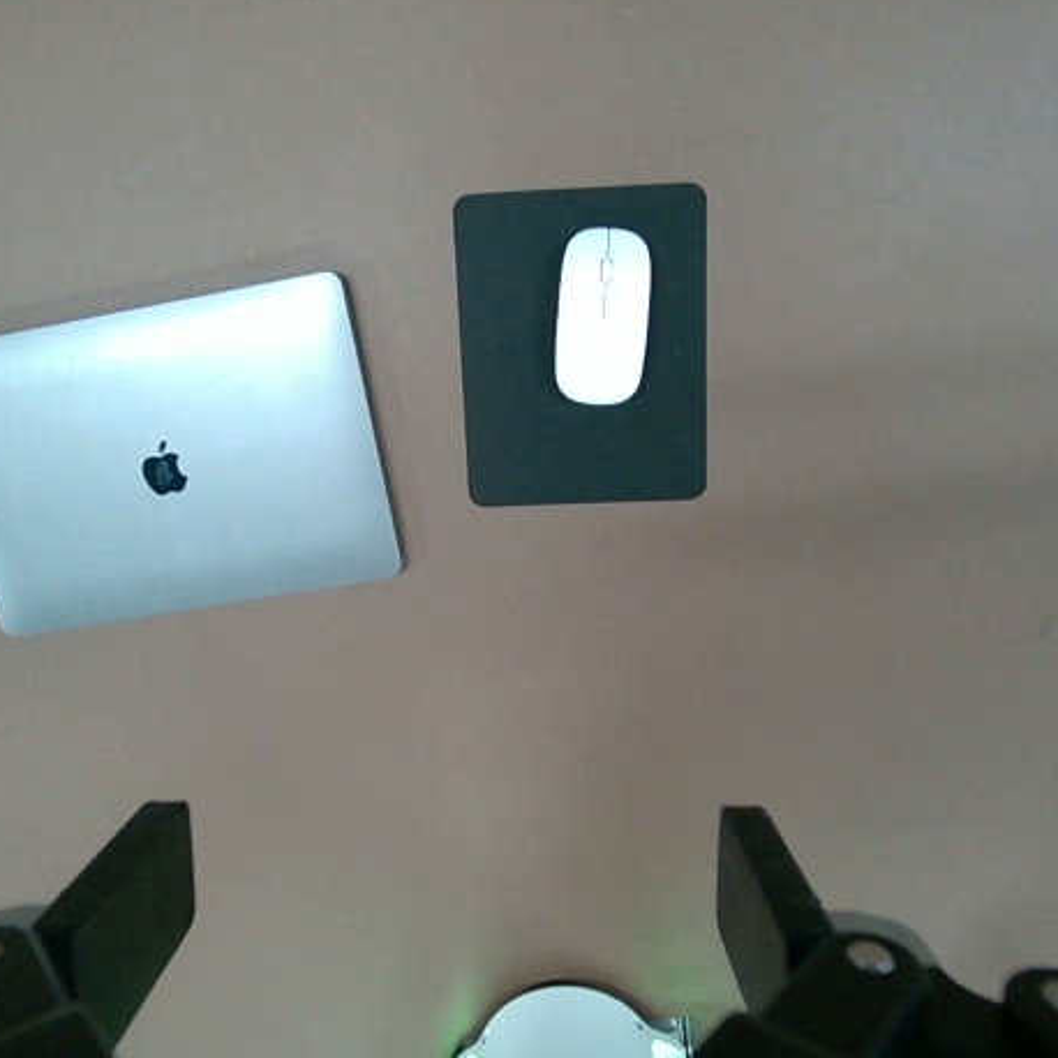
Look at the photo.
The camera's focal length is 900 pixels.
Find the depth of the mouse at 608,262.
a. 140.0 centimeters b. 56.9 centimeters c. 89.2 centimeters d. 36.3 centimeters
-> b
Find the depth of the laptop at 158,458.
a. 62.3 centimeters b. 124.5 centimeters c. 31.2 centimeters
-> a
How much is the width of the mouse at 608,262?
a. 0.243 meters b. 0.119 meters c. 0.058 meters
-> c
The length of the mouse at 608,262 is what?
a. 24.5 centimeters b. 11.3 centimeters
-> b
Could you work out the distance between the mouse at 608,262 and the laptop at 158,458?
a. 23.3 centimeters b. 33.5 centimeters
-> b
